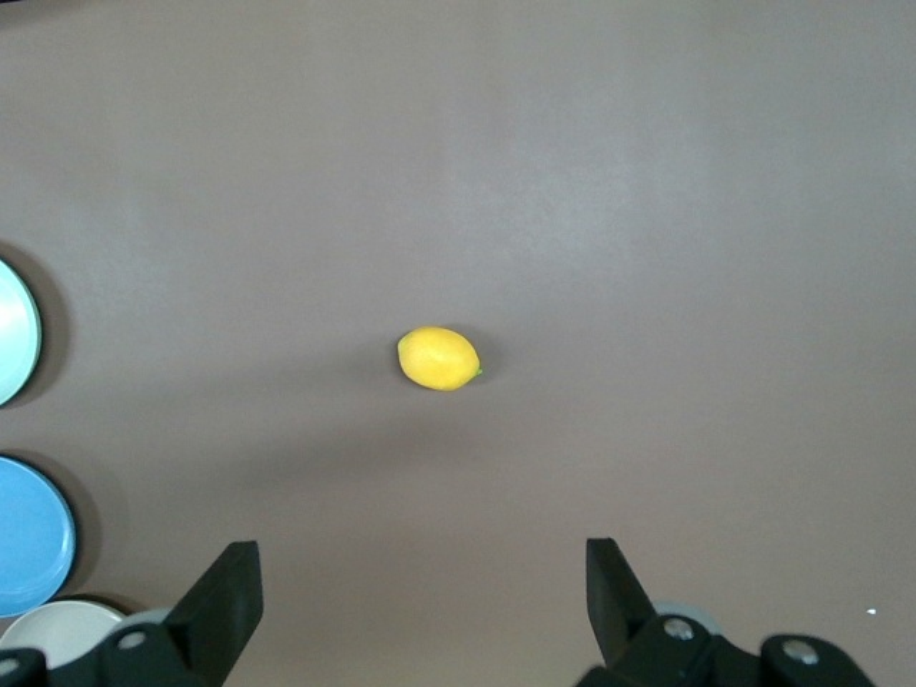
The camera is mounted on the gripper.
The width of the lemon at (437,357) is 8.0 cm.
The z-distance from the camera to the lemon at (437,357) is 55.7 cm.
